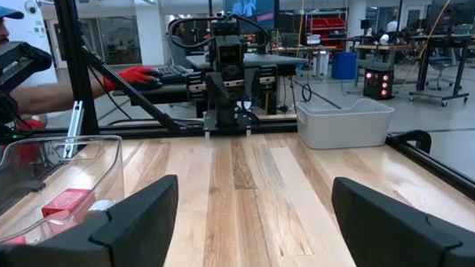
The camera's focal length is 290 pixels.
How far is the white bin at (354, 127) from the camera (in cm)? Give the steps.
Actual span ~ 19.7 cm
Edges: (298, 126), (389, 121)
Apparent span = sqrt((389 - 298)**2 + (126 - 121)**2) = 91 px
Distance from the camera = focal length * actual span / apparent span = 290 * 19.7 / 91 = 62.8 cm
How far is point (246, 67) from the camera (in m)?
0.56
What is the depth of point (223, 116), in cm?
75.9
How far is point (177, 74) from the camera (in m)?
1.23
